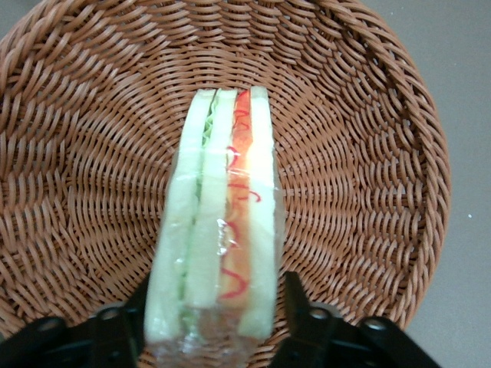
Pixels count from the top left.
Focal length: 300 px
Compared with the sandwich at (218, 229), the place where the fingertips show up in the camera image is lower.
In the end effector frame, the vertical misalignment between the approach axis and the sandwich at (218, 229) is 40 millimeters up.
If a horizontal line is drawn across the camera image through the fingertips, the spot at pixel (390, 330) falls below it.
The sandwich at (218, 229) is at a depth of 128 millimeters.
